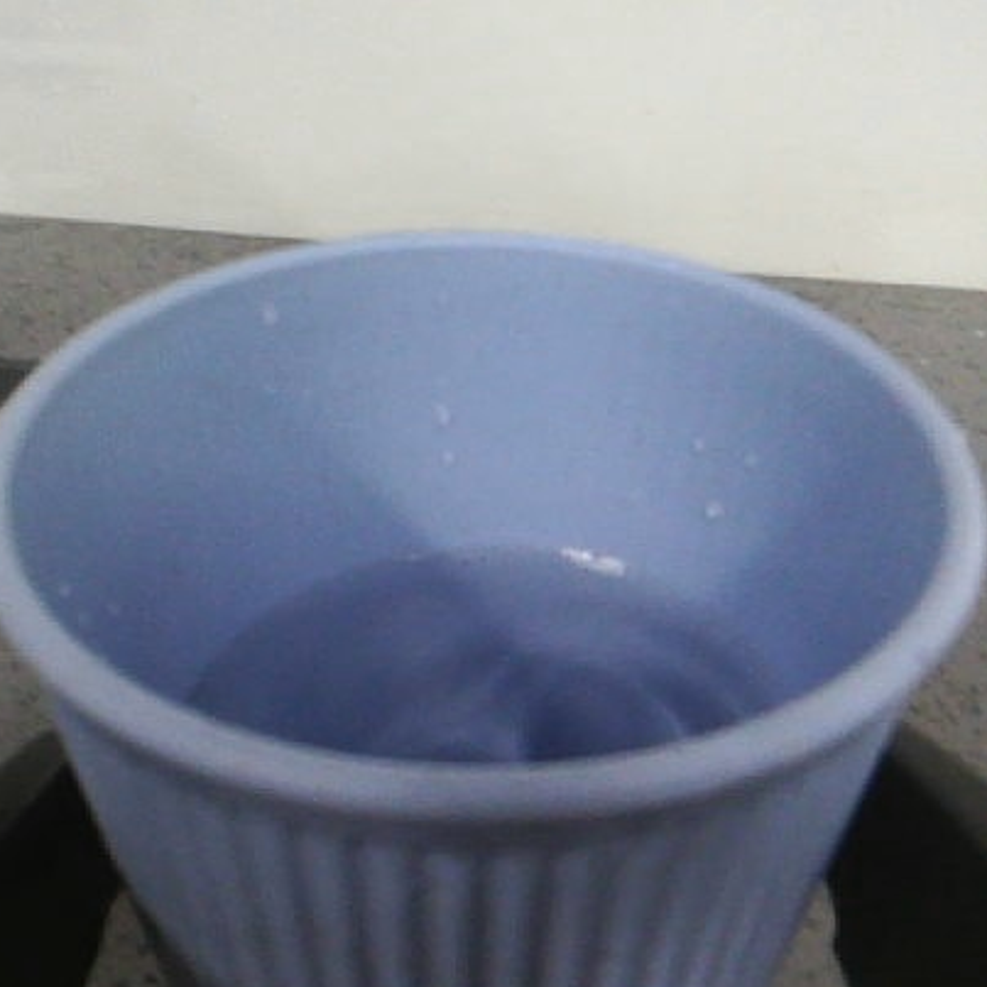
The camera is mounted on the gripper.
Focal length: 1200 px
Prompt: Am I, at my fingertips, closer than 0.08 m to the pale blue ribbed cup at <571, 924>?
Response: Yes

